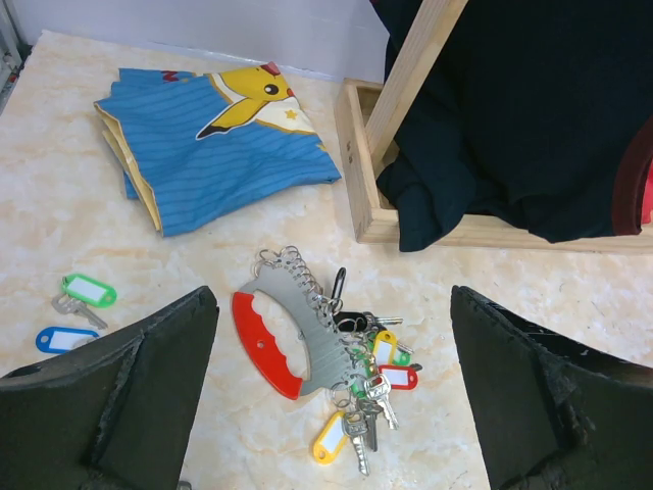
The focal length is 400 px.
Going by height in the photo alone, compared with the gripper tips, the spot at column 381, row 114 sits higher.
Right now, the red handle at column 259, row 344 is 252 mm from the gripper tips.
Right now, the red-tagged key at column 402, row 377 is 280 mm from the gripper tips.
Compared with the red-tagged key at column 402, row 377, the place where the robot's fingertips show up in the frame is higher.
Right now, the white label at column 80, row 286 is 311 mm from the gripper tips.
